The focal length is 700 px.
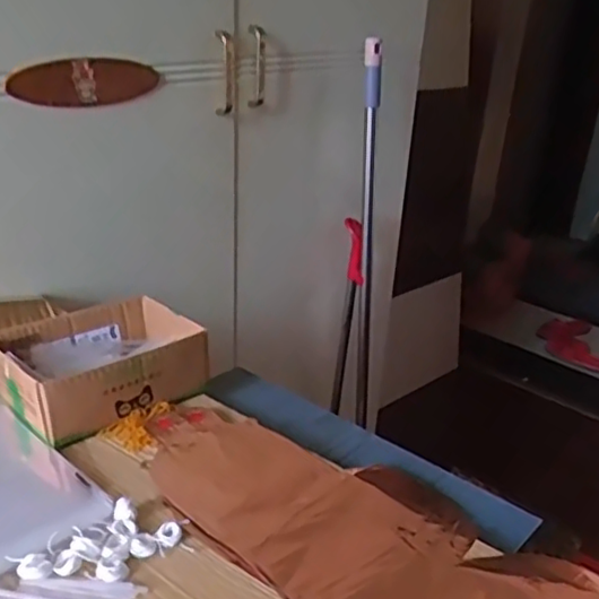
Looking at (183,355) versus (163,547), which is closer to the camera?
(163,547)

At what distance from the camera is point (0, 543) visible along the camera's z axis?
0.541 m

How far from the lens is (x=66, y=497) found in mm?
588

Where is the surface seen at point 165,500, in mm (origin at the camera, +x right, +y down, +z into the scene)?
(-116, 174, 595)

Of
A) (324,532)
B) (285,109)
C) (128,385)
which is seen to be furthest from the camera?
(285,109)

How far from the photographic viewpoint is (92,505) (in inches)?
22.83

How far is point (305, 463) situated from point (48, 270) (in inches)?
18.64

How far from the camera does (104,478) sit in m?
0.624

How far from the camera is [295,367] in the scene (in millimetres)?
1399

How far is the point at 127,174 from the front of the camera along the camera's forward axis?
0.951 meters

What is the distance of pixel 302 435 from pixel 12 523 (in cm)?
30.6

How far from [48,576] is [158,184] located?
60.5 centimetres

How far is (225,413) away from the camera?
722 millimetres

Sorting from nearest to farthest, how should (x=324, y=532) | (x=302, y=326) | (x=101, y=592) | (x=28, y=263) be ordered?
(x=101, y=592), (x=324, y=532), (x=28, y=263), (x=302, y=326)

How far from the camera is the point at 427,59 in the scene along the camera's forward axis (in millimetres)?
2809

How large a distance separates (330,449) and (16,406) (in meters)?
0.319

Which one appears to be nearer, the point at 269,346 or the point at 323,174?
the point at 323,174

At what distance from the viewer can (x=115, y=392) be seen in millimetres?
681

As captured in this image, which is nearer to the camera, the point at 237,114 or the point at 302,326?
the point at 237,114

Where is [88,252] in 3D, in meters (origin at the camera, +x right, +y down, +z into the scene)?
(-0.276, -0.058, 0.952)

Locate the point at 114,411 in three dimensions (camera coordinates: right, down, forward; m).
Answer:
(-0.181, 0.112, 0.688)

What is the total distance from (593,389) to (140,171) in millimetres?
2307

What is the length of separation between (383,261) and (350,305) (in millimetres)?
549
